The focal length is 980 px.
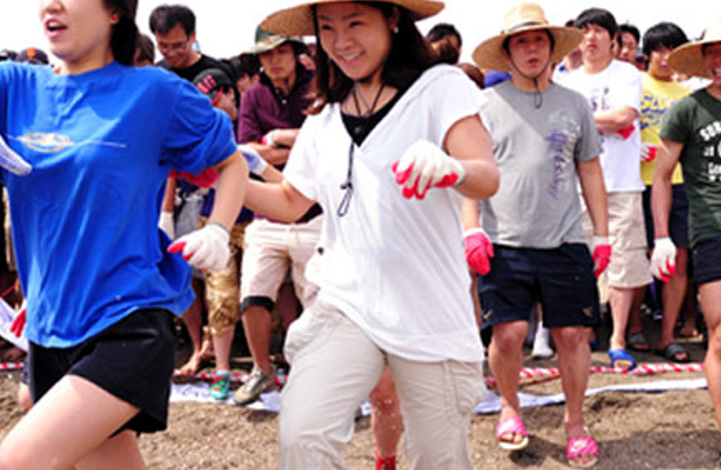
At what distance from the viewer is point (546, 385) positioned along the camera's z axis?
6575 millimetres

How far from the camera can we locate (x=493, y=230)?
551cm

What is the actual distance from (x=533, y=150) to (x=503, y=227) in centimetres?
46

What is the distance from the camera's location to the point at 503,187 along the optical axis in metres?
5.51

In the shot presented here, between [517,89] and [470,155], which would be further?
[517,89]

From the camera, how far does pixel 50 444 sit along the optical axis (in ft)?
8.92

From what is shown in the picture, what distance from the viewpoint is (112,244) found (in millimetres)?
2934

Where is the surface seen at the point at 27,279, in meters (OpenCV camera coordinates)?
(-1.01, 0.14, 3.09)

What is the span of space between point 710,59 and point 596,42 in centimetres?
186

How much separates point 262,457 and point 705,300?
265 cm

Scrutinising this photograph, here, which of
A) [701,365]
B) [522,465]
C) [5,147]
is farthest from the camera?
[701,365]

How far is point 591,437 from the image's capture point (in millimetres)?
5544

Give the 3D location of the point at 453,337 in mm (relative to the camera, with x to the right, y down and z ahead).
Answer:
(309, 339, 3220)

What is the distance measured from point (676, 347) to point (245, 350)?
10.7ft

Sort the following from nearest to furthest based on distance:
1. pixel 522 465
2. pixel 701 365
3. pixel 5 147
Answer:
pixel 5 147
pixel 522 465
pixel 701 365

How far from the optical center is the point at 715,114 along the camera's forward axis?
5367mm

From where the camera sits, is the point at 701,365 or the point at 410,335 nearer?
the point at 410,335

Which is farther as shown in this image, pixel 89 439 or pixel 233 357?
pixel 233 357

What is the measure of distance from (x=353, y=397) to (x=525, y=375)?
3842mm

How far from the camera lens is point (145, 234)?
3.04 m

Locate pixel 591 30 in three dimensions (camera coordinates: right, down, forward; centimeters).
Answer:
(172, -152, 720)

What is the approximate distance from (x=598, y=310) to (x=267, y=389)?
222 centimetres

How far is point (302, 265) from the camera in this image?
618cm
